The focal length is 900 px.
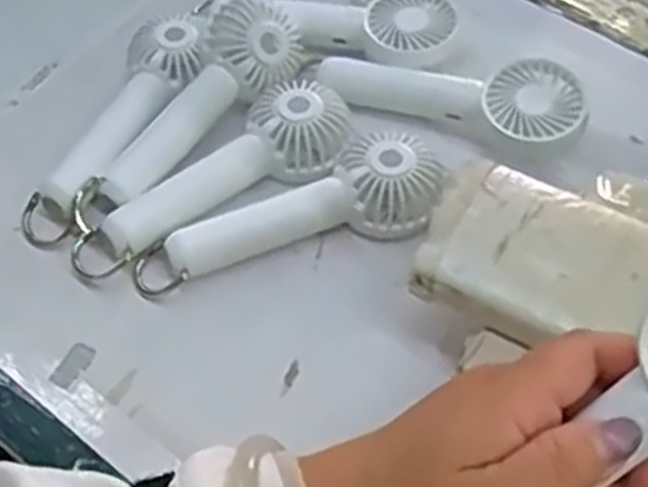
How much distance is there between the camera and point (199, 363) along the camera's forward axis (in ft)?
1.405

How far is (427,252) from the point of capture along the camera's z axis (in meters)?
0.403

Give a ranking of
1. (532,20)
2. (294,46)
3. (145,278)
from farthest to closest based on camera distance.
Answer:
(532,20) → (294,46) → (145,278)

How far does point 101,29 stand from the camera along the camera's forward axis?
553 mm

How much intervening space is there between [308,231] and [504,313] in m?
0.117

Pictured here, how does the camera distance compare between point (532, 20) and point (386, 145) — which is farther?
point (532, 20)

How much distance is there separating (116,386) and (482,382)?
0.185 metres

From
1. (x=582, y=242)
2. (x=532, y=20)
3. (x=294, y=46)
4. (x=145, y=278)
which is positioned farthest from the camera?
(x=532, y=20)

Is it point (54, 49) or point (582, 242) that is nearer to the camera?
point (582, 242)

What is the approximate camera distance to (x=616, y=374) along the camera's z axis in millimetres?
323

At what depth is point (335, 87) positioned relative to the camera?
0.507 metres

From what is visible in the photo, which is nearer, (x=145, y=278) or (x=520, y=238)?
(x=520, y=238)

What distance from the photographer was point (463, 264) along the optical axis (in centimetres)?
39.9

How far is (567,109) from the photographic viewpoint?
19.17 inches

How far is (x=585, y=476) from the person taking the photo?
29.9cm

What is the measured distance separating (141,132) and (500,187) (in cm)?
19.4

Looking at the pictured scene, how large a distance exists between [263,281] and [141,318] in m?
0.062

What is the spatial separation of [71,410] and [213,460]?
4.23 inches

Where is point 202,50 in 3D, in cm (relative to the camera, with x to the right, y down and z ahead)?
(-6.8, -10.8, 50.0)

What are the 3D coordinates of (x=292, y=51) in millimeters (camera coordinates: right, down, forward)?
(-18, -108, 507)

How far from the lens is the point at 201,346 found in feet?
1.421

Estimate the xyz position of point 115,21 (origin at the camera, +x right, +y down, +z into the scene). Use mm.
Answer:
(-130, -138, 557)

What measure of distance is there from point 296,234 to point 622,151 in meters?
0.189
